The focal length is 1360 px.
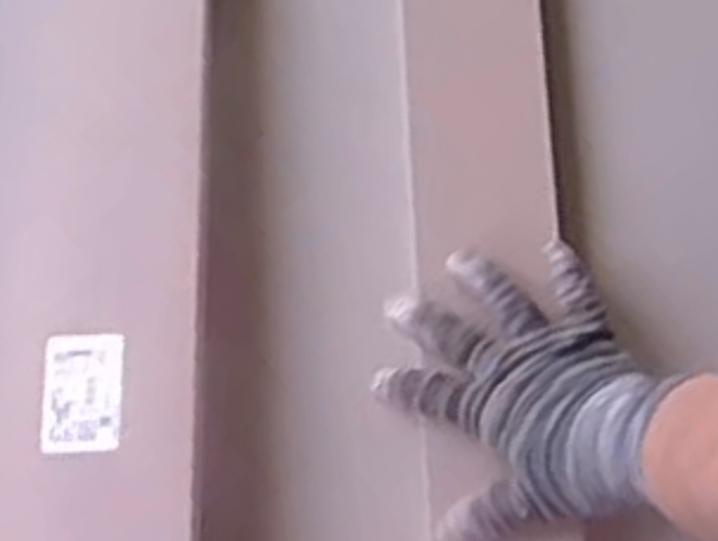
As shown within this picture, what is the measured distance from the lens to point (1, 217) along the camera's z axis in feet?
2.777

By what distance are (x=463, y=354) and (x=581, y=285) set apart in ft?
0.239

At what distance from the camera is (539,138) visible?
0.743 metres

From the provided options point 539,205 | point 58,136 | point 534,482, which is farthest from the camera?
point 58,136

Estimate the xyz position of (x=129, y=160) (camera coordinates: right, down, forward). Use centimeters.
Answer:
(-14.8, -7.1, 88.8)

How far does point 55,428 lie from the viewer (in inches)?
27.66

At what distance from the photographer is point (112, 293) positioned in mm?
863

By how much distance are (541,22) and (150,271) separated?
0.297 metres

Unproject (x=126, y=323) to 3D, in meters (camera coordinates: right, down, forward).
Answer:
(-0.144, 0.033, 0.856)

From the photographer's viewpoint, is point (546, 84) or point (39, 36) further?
point (39, 36)

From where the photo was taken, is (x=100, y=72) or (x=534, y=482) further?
(x=100, y=72)

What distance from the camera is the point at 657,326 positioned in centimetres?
75.1

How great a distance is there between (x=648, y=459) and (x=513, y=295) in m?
0.144

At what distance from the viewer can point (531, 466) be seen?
2.138 ft

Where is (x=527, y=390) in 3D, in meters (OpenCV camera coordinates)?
(0.083, 0.059, 0.669)

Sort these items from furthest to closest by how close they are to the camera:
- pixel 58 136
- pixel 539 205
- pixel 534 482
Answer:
1. pixel 58 136
2. pixel 539 205
3. pixel 534 482

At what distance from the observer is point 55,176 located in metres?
0.868

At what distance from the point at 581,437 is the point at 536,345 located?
0.222 ft

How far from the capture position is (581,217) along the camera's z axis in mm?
740

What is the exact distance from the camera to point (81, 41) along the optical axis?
881mm

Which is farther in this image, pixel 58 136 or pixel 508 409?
pixel 58 136

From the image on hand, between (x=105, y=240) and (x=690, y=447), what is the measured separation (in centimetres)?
44.2
